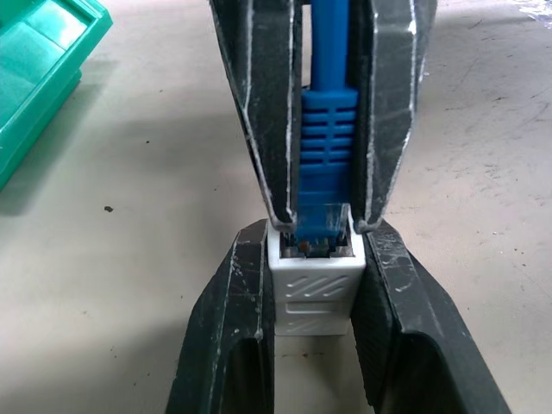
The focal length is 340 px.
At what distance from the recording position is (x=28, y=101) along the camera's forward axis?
5.49 inches

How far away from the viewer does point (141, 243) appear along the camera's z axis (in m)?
0.111

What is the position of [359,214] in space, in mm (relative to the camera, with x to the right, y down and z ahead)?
(15, 1, 62)

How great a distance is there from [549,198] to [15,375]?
169 millimetres

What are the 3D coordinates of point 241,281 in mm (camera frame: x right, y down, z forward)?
(-7, 14, 66)

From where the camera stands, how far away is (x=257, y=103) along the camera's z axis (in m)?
0.057

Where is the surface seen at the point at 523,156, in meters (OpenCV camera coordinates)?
(0.094, -0.020, 0.129)

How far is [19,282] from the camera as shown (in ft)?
0.344

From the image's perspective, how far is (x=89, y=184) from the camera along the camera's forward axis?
5.28 inches

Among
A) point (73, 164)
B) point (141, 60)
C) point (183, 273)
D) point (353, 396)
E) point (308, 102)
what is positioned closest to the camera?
point (308, 102)

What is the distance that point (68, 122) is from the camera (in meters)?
0.169

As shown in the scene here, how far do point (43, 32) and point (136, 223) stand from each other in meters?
0.116

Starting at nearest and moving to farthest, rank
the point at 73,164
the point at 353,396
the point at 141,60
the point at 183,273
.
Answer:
the point at 353,396 → the point at 183,273 → the point at 73,164 → the point at 141,60

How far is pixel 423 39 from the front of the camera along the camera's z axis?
2.11 inches

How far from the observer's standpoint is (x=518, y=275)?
0.316 feet

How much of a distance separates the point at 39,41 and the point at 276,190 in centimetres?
16.3

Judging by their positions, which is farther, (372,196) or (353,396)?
(353,396)

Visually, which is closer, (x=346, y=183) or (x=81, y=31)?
(x=346, y=183)

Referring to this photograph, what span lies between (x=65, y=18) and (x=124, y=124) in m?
0.064

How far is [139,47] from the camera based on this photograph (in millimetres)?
220

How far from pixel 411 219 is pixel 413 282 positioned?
2.07 inches

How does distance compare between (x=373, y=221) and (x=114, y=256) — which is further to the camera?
(x=114, y=256)
